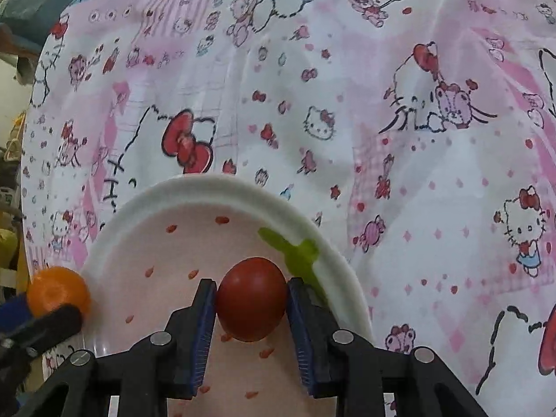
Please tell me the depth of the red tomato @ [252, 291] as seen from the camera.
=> 107 mm.
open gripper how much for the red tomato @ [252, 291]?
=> 30 mm.
